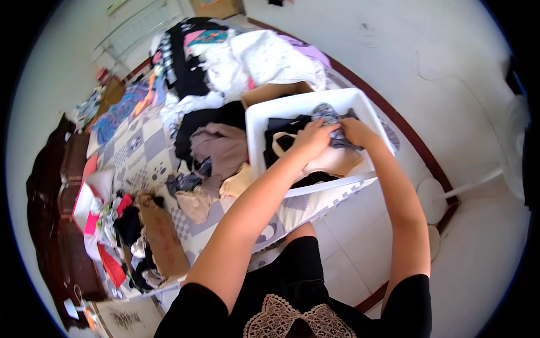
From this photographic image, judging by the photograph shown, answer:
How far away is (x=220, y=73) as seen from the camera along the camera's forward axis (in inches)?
33.02

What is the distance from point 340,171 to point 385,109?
3.892ft

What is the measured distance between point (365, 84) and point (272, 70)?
3.506 ft

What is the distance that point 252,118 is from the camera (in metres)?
0.474

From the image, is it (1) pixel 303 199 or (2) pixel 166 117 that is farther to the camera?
(2) pixel 166 117

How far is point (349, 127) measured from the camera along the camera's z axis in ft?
1.349

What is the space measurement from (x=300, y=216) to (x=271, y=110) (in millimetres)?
396

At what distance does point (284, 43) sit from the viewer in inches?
25.50

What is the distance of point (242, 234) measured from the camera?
264mm

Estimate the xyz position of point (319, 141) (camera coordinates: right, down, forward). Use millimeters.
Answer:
(115, -60, 392)

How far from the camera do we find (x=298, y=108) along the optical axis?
0.507m

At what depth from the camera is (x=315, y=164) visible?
43.6 centimetres

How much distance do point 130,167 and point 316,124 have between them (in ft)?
3.748

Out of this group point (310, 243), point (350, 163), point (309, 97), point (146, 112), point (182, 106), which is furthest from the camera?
point (146, 112)

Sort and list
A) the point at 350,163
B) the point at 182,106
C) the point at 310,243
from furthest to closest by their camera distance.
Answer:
the point at 182,106
the point at 310,243
the point at 350,163

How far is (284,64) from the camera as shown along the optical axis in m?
0.652

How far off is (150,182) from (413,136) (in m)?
1.860

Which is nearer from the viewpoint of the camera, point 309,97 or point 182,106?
point 309,97

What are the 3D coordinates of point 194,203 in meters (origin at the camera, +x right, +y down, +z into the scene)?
(-0.318, 0.152, 0.660)

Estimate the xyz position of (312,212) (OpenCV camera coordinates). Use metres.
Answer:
(0.157, 0.171, 0.631)

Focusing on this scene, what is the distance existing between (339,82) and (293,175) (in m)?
0.814

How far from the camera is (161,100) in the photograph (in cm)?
93.5
